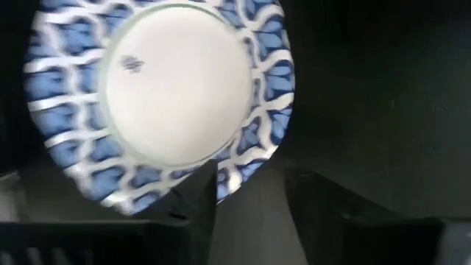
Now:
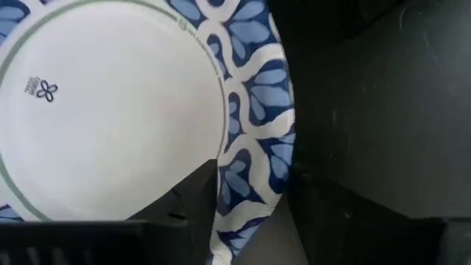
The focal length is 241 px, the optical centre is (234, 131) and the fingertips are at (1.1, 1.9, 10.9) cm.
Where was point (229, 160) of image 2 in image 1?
[248, 123]
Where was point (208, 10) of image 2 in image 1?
[246, 21]
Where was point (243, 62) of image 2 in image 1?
[264, 58]
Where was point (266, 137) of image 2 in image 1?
[271, 109]
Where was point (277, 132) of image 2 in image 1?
[278, 106]
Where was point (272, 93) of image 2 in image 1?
[279, 81]
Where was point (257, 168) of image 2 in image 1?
[264, 128]
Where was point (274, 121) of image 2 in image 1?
[277, 99]
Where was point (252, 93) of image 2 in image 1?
[268, 80]
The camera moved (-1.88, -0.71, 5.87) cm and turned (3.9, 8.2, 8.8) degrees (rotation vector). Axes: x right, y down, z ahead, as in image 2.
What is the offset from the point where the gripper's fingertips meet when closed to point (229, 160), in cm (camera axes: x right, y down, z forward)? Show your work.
In image 1: (248, 123)
Lens distortion: small
With the camera's turn undone = (248, 123) rotated by (-3.9, -8.2, -8.8) degrees = (213, 140)
Disparity in y = 140 - 160 = -20 px
Pixels from centre = 140 - 131 = 9 px
Depth = (focal length * move down - pixels from centre * move ahead) / disparity = (241 * (-0.71) - 9 * 5.87) / (-20) = (-171.11 - 52.83) / (-20) = -223.94 / (-20) = 11.2 cm
Right of the camera = (x - centre x) * depth / focal length = (229 - 234) * 11.2 / 241 = -0.2 cm
Down from the camera = (y - centre y) * depth / focal length = (160 - 131) * 11.2 / 241 = 1.3 cm
Offset = (right, down, depth) - fingertips = (-0.2, 1.3, 11.2) - (1.1, 1.9, 10.9) = (-1.3, -0.6, 0.3) cm
Between the fingers? yes
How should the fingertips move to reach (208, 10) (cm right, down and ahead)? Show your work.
In image 1: (246, 21)
Lens distortion: small
With the camera's turn undone = (246, 21) rotated by (-3.9, -8.2, -8.8) degrees = (196, 42)
Disparity in y = 42 - 10 = 32 px
Pixels from centre = 42 - 131 = -89 px
Depth = (focal length * move down - pixels from centre * move ahead) / disparity = (241 * (-0.71) - (-89) * 5.87) / 32 = (-171.11 - (-522.43)) / 32 = 351.32 / 32 = 11.0 cm
Right of the camera = (x - centre x) * depth / focal length = (208 - 234) * 11.0 / 241 = -1.2 cm
Down from the camera = (y - centre y) * depth / focal length = (10 - 131) * 11.0 / 241 = -5.5 cm
Offset = (right, down, depth) - fingertips = (-1.2, -5.5, 11.0) - (1.1, 1.9, 10.9) = (-2.3, -7.4, 0.1) cm
Between the fingers? no
